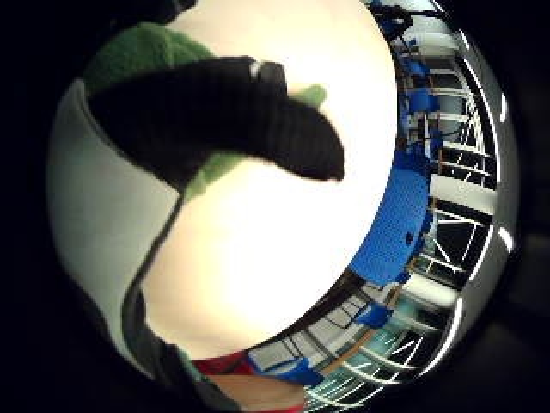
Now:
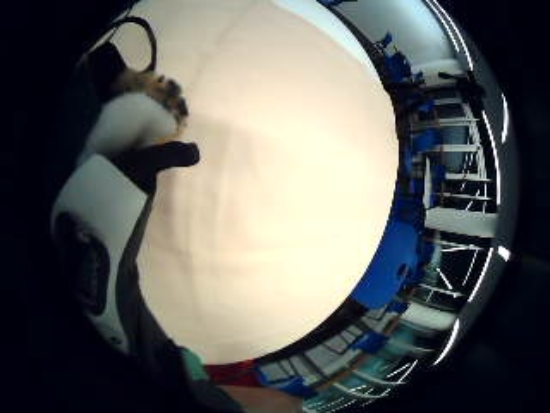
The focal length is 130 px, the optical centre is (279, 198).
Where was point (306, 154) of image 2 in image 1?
out of view
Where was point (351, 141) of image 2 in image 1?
out of view
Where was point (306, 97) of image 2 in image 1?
out of view
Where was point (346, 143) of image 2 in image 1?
out of view
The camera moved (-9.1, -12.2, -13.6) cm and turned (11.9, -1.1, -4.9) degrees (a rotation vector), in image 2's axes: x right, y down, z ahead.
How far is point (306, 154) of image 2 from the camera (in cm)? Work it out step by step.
Match in image 1: out of view, so can't triangulate
Estimated depth ≈ 14.4 cm
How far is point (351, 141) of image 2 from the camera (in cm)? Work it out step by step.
Match in image 1: out of view, so can't triangulate
Estimated depth ≈ 18.0 cm
